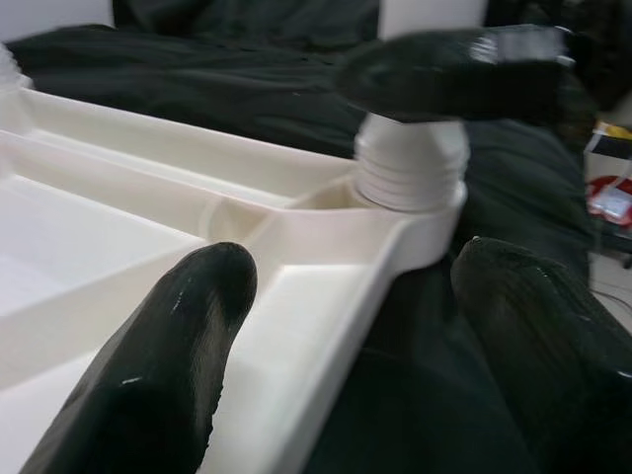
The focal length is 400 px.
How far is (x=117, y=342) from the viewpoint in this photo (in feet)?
0.203

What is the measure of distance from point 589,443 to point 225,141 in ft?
0.621

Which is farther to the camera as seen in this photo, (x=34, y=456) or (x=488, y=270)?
(x=488, y=270)

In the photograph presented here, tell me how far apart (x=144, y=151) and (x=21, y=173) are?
0.071 m

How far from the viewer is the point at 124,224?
0.629ft

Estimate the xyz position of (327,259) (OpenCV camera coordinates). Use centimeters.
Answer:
(0.2, 0.9, 16.3)

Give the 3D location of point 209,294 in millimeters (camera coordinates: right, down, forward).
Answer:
(-20, 10, 71)

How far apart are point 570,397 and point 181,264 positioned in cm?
7.1

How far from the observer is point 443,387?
0.130 m

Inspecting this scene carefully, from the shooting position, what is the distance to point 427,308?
0.526ft

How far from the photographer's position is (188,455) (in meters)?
0.064

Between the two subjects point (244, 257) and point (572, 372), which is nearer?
point (572, 372)

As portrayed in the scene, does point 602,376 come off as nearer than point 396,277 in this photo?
Yes

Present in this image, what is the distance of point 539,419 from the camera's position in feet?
0.220

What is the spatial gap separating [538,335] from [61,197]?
23.5cm

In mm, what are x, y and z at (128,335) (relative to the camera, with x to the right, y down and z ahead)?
(-30, 15, 62)

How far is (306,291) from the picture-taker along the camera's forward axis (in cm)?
15.2

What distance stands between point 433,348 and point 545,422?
79 millimetres

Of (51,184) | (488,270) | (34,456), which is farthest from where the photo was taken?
(51,184)

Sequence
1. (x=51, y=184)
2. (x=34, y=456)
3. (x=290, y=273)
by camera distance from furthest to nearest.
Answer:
(x=51, y=184) → (x=290, y=273) → (x=34, y=456)

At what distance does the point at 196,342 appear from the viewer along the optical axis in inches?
2.57

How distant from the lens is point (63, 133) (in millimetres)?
254

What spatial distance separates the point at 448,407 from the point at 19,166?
25.0cm
